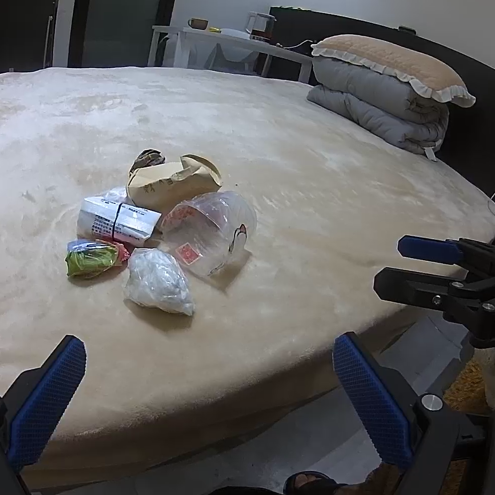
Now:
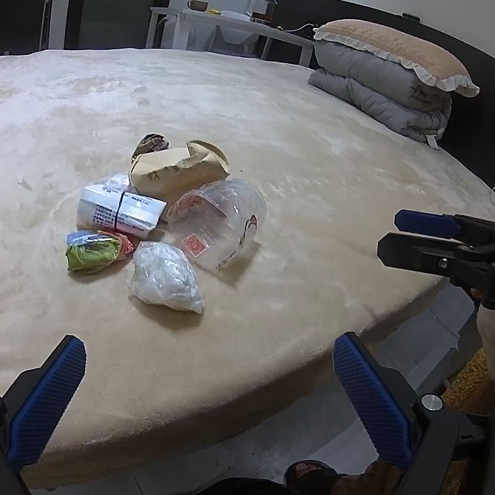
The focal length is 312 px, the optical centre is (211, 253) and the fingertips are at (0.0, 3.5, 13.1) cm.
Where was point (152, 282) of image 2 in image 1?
[145, 285]
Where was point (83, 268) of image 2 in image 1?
[82, 273]
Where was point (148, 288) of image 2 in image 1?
[141, 291]
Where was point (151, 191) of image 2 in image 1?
[146, 203]
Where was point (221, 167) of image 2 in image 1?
[213, 179]
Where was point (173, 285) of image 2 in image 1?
[164, 287]
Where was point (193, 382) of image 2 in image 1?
[185, 380]
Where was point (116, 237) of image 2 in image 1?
[113, 246]
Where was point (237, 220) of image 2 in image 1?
[227, 228]
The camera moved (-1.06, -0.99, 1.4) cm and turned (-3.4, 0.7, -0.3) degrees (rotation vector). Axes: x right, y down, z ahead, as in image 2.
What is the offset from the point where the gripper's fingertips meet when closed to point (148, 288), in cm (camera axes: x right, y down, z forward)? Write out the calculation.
Match in image 1: (141, 291)
Lens distortion: small
Corrected for the turn = (141, 291) rotated by (3.4, -0.7, 0.3) degrees = (137, 272)
Disparity in y = 272 - 288 = -16 px
Pixels from centre = 272 - 253 = 19 px
Depth = (focal length * move down - pixels from centre * move ahead) / disparity = (312 * (-0.99) - 19 * 1.4) / (-16) = (-308.88 - 26.6) / (-16) = -335.48 / (-16) = 21.0 cm
Right of the camera: about -4.4 cm
Down from the camera: about 2.4 cm
From the fingertips = (right, down, depth) - fingertips = (-4.4, 2.4, 21.0) - (0.0, 3.5, 13.1) = (-4.4, -1.1, 7.9) cm
Would closing now pinch that exact spot? no
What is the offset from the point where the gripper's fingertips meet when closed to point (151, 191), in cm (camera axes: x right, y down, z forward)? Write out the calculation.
Match in image 1: (146, 203)
Lens distortion: small
Corrected for the turn = (146, 203) rotated by (3.4, -0.7, 0.3) degrees = (142, 183)
Disparity in x = 142 - 151 = -9 px, too small to triangulate
Depth: about 29.0 cm
Right of the camera: about -5.8 cm
Down from the camera: about -5.9 cm
From the fingertips = (right, down, depth) - fingertips = (-5.8, -5.9, 29.0) - (0.0, 3.5, 13.1) = (-5.8, -9.4, 15.9) cm
Would closing now pinch that exact spot? no
